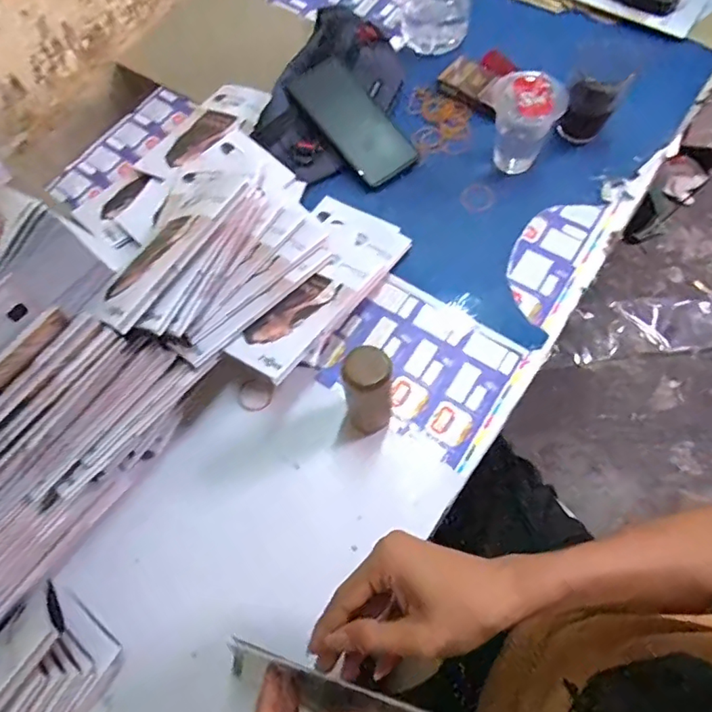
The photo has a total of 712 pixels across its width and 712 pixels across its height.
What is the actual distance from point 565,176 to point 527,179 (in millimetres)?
44

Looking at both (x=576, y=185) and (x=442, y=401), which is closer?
(x=442, y=401)

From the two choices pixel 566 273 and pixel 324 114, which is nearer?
pixel 566 273

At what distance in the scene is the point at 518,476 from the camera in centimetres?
63.7

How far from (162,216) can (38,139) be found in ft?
0.912

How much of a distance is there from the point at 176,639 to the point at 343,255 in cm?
38.5

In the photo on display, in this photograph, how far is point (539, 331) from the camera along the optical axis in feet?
1.719

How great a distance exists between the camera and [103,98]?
0.722m

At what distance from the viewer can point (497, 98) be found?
1.770 feet

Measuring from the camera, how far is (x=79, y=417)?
42.8cm

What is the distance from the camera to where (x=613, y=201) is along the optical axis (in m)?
0.569

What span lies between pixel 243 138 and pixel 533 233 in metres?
0.349

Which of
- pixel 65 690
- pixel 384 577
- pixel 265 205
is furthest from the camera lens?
pixel 265 205

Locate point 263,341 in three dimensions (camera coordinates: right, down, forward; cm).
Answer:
(-8.5, -1.3, 47.7)

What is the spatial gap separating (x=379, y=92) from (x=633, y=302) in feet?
3.329

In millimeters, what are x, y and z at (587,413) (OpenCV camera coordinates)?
(607, 151, 1362)

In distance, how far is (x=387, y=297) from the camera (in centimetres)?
55.2

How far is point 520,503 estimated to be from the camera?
0.622 m

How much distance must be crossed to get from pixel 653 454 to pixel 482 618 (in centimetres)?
121.0

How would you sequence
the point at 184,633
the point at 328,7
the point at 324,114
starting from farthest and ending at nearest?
the point at 328,7 → the point at 324,114 → the point at 184,633

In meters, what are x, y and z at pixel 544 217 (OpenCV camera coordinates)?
(0.209, -0.154, 0.577)

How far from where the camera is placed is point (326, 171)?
60.2 centimetres

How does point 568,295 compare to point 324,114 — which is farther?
point 324,114
